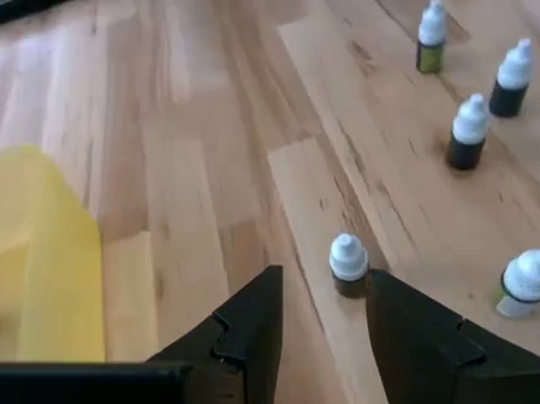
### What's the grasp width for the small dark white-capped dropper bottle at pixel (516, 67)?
1.9 centimeters.

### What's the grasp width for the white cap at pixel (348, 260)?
1.7 centimeters.

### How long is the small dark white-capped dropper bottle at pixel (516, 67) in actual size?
4.7 centimeters.

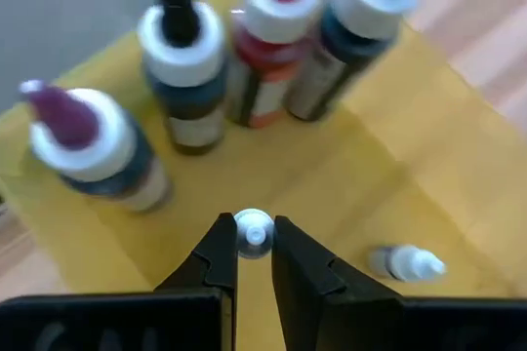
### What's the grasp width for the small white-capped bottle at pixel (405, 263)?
1.8 centimeters.

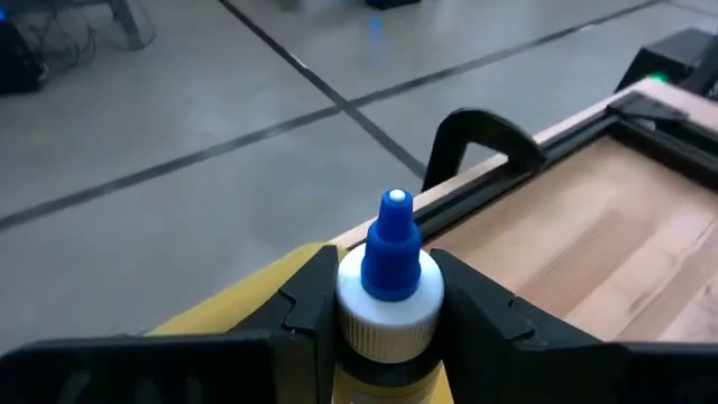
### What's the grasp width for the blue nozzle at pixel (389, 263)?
1.2 centimeters.

